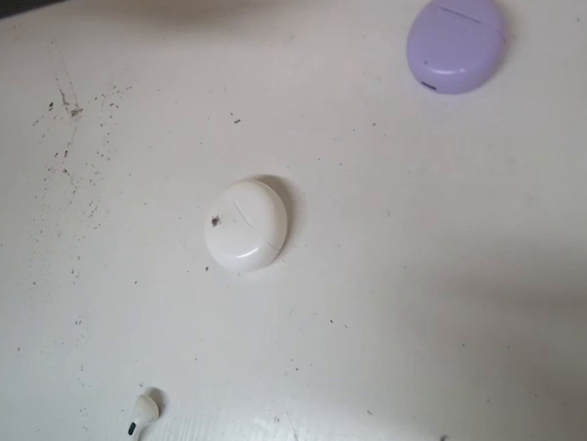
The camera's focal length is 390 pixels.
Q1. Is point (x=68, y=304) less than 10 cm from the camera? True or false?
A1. False

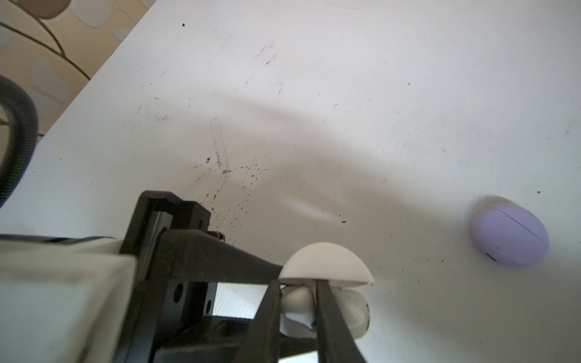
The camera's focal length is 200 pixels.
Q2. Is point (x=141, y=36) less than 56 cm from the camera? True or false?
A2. True

